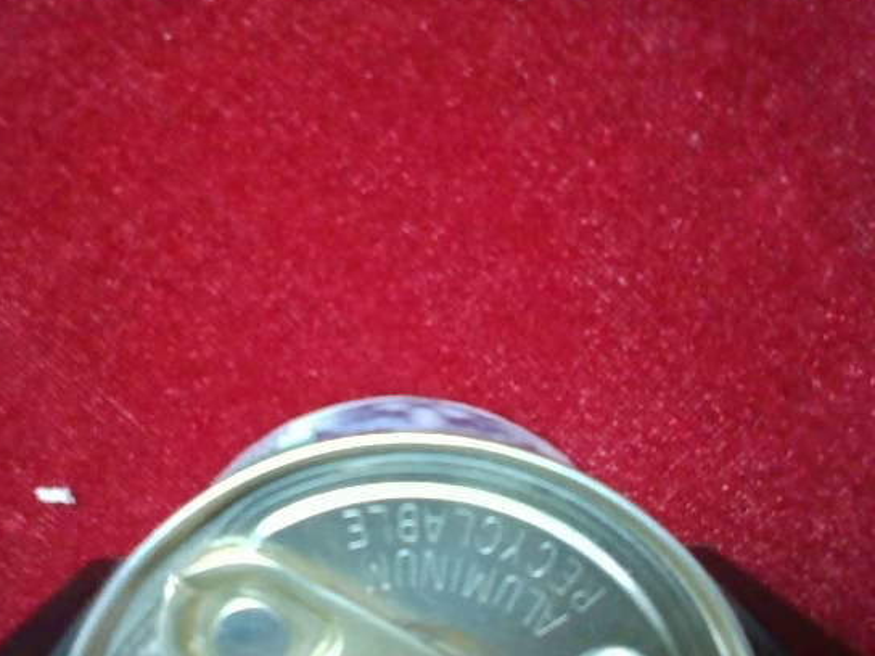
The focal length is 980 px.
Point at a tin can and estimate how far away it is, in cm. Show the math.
Position in the image: (401, 582)
Opposite edges: (113, 578), (708, 578)
Size in pixels = 708 - 113 = 595 px
Real size ≈ 5.2 cm
Distance = focal length · real size / size in pixels = 980 · 5.2 / 595 = 8.6 cm
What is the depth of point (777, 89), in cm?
11.7
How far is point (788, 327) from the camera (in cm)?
12.1
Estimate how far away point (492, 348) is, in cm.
12.3
